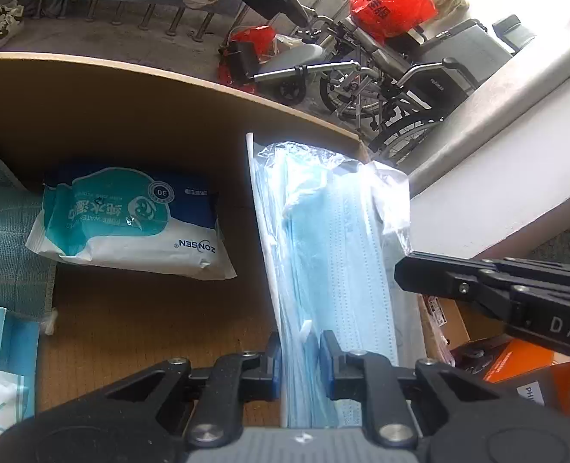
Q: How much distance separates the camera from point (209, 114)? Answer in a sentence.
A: Point (209, 114) lies at roughly 8.2 in from the camera.
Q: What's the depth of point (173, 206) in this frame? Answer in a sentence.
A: The distance from the camera to point (173, 206) is 8.3 in.
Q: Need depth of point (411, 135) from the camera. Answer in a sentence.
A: The camera sees point (411, 135) at a depth of 43.8 in.
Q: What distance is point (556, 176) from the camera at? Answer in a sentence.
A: Point (556, 176) sits 24.2 in from the camera.
